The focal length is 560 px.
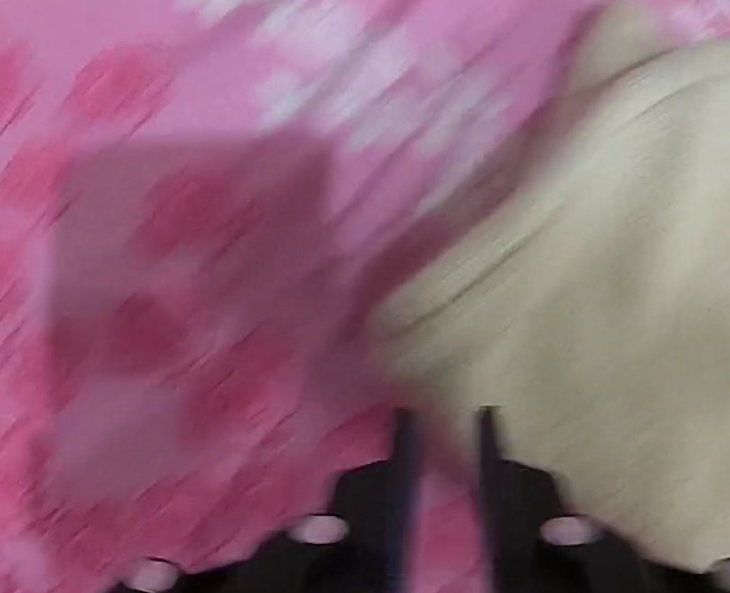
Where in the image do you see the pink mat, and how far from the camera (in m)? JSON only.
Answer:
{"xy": [131, 53], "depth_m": 0.175}

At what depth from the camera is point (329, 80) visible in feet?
0.63

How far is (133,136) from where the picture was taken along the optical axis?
172 millimetres

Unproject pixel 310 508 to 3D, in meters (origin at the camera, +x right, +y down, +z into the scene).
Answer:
(-0.018, 0.066, 0.166)

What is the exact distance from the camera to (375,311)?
0.18 m

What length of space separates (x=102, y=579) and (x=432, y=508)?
11.2 cm

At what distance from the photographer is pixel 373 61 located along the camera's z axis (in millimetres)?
197

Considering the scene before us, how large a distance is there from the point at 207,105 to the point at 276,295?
0.07 meters

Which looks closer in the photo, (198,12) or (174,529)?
(174,529)

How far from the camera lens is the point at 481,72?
0.690ft

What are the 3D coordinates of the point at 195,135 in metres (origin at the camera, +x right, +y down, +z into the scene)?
(-0.058, -0.053, 0.178)

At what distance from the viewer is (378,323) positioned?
0.18 m

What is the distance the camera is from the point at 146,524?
0.495ft

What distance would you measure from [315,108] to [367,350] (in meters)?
0.09

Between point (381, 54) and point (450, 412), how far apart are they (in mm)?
133

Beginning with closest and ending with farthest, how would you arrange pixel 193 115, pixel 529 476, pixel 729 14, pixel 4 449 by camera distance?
pixel 529 476 < pixel 4 449 < pixel 193 115 < pixel 729 14

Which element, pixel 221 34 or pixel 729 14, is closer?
pixel 221 34

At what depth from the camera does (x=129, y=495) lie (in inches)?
5.95
